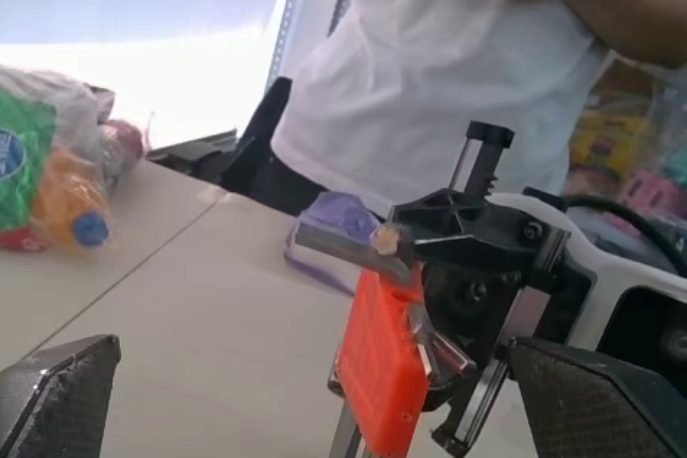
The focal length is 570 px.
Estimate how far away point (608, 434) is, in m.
0.07
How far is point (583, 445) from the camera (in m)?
0.08
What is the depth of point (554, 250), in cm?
16.0
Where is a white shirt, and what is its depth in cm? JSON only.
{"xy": [430, 54], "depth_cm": 68.7}
